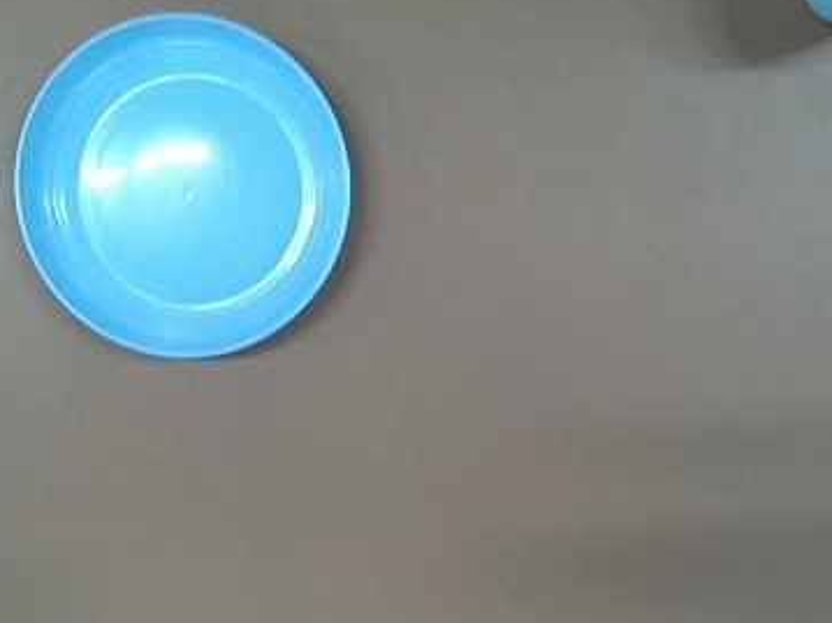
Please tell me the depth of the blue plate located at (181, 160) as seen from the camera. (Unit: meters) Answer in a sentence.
Relative to the camera, the blue plate located at (181, 160) sits at a depth of 0.543 m.

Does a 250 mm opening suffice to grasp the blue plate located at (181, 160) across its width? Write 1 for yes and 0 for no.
1

